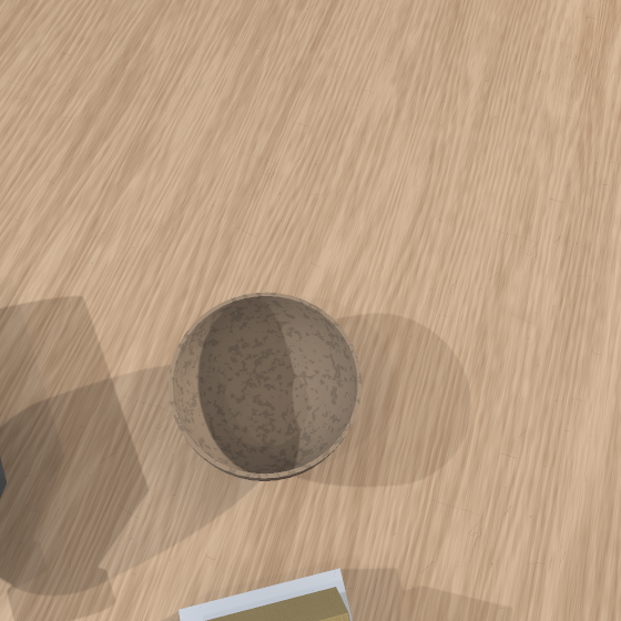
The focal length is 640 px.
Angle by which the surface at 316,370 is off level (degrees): 47°
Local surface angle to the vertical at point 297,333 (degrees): 28°
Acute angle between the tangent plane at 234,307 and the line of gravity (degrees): 4°
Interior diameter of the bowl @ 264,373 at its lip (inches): 3.5 inches
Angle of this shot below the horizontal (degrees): 66°
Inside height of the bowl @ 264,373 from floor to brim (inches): 1.8 inches
